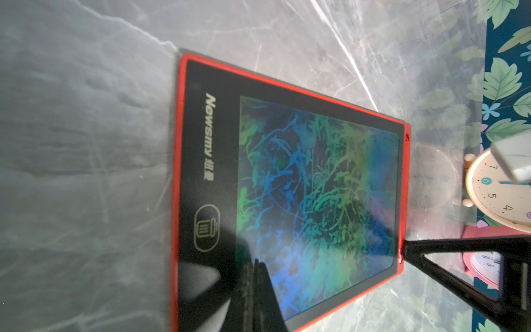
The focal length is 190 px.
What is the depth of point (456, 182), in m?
0.269
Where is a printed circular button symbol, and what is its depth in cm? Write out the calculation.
Location: (207, 225)
Endpoints: (193, 228), (220, 228)
Span in pixels = 220 - 193 = 27 px
Physical span: about 1.2 cm
Distance = focal length * physical span / span in pixels = 190 * 1.2 / 27 = 8.4 cm
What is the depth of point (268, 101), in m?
0.100
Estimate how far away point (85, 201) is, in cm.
6.6
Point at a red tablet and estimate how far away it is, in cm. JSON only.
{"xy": [292, 171], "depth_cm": 10.9}
